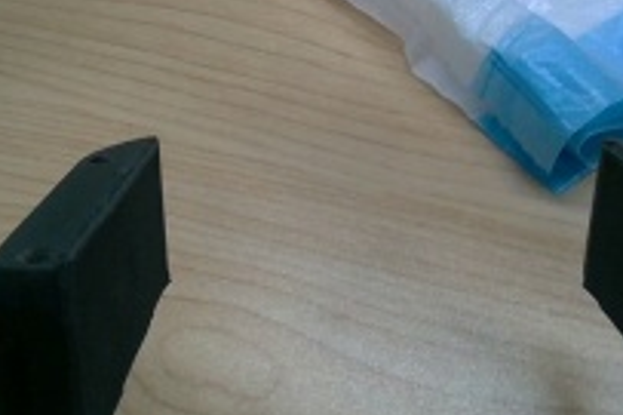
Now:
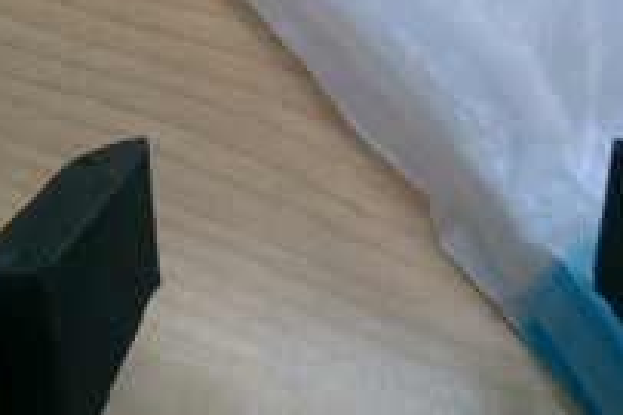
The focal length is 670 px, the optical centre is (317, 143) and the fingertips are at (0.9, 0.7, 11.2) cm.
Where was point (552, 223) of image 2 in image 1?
[488, 24]
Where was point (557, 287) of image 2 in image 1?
[494, 71]
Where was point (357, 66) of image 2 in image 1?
out of view
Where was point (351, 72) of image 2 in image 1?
out of view
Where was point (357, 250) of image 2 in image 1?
[345, 82]
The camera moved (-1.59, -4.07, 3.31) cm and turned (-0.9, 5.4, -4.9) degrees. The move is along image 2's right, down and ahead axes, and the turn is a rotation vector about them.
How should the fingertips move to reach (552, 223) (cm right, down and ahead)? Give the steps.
Match in image 1: (488, 24)
Lens distortion: small
With the camera's turn undone = (488, 24) rotated by (0.9, -5.4, 4.9) degrees = (432, 28)
Parallax in y = 28 - 223 = -195 px
Pixels from centre = 28 - 143 = -115 px
Depth = (focal length * move down - pixels from centre * move ahead) / parallax = (670 * (-4.07) - (-115) * 3.31) / (-195) = (-2726.9 - (-380.65)) / (-195) = -2346.25 / (-195) = 12.0 cm
Right of the camera = (x - centre x) * depth / focal length = (552 - 317) * 12.0 / 670 = 4.2 cm
Down from the camera = (y - centre y) * depth / focal length = (223 - 143) * 12.0 / 670 = 1.4 cm
From the fingertips = (right, down, depth) - fingertips = (4.2, 1.4, 12.0) - (0.9, 0.7, 11.2) = (3.3, 0.7, 0.8) cm
Is that point where the fingertips would close? maybe
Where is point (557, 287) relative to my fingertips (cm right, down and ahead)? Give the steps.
Match in image 1: (494, 71)
Lens distortion: small
With the camera's turn undone = (494, 71) rotated by (0.9, -5.4, 4.9) degrees = (434, 74)
Parallax in y = 74 - 287 = -213 px
Pixels from centre = 74 - 143 = -69 px
Depth = (focal length * move down - pixels from centre * move ahead) / parallax = (670 * (-4.07) - (-69) * 3.31) / (-213) = (-2726.9 - (-228.39)) / (-213) = -2498.51 / (-213) = 11.7 cm
Right of the camera = (x - centre x) * depth / focal length = (557 - 317) * 11.7 / 670 = 4.2 cm
Down from the camera = (y - centre y) * depth / focal length = (287 - 143) * 11.7 / 670 = 2.5 cm
From the fingertips = (right, down, depth) - fingertips = (4.2, 2.5, 11.7) - (0.9, 0.7, 11.2) = (3.3, 1.8, 0.5) cm
Is that point where the fingertips would close? no
